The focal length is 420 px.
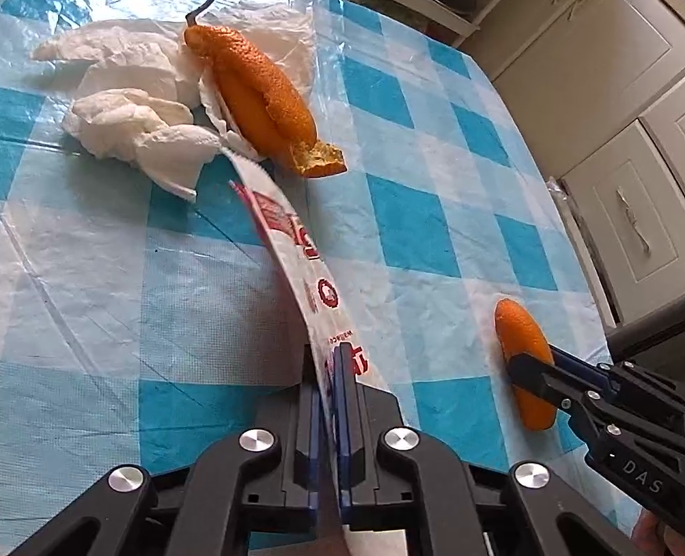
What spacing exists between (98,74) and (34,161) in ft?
0.159

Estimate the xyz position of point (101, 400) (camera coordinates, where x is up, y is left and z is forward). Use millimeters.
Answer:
(-38, 72, 108)

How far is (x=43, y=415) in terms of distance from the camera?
0.313 feet

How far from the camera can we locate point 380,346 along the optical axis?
6.97 inches

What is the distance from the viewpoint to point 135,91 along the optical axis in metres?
0.145

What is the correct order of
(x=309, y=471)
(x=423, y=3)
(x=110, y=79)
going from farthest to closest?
1. (x=423, y=3)
2. (x=110, y=79)
3. (x=309, y=471)

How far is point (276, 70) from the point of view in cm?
17.5

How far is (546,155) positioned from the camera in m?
0.813

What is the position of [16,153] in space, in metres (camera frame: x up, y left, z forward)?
(0.046, 0.124, 0.119)

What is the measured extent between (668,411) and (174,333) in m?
0.239

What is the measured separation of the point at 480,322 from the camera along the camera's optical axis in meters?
0.221

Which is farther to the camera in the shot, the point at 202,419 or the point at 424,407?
the point at 424,407

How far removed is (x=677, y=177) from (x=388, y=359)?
2.390 ft

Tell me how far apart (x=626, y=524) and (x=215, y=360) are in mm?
310

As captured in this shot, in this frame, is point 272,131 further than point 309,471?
Yes

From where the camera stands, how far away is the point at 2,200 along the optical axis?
111 millimetres

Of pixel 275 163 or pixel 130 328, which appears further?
pixel 275 163

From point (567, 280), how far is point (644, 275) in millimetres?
489

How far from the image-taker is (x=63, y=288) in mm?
115

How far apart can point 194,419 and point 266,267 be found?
0.066 meters

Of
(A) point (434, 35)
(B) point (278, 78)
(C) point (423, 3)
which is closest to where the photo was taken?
(B) point (278, 78)

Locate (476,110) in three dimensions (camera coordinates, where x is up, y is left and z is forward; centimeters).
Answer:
(15.1, -12.4, 34.9)

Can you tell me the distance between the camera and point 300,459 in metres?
0.078
